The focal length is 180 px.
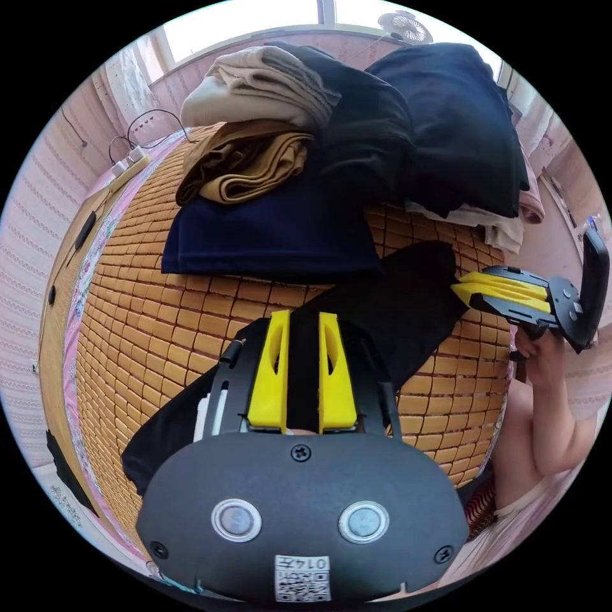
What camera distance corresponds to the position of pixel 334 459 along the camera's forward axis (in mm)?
43
